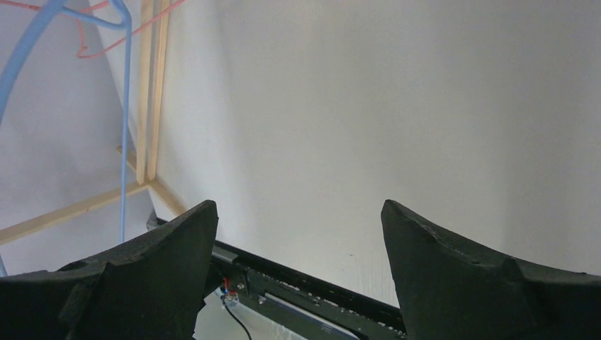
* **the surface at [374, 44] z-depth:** 32.8 centimeters
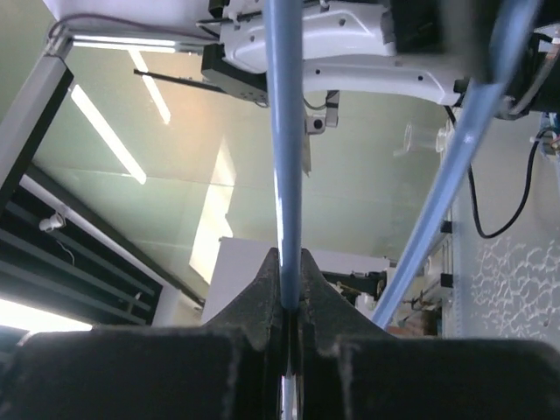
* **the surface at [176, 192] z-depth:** 198.4 centimeters
